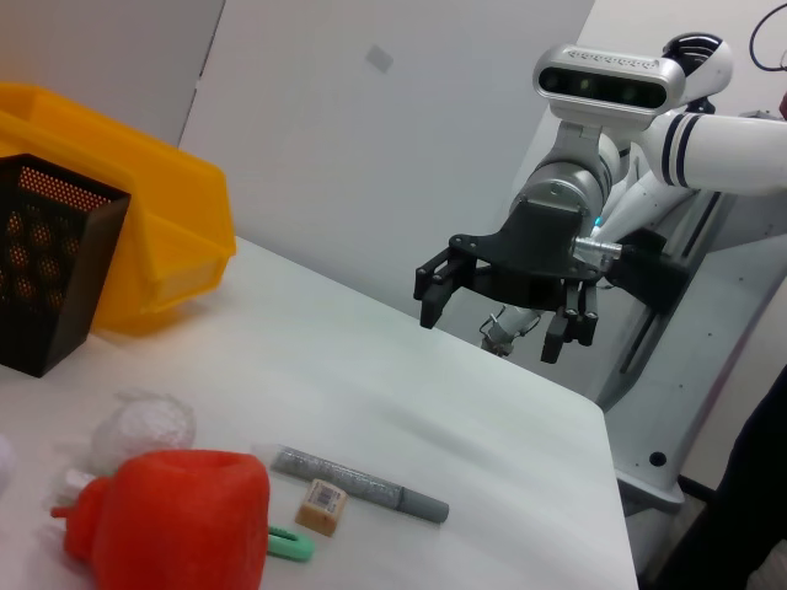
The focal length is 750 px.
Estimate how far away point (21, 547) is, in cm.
32.4
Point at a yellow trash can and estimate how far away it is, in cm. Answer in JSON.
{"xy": [176, 245], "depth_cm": 64.0}
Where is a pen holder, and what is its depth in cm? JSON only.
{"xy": [62, 218], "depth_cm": 42.5}
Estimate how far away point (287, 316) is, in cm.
73.0
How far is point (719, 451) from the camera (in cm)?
265.9
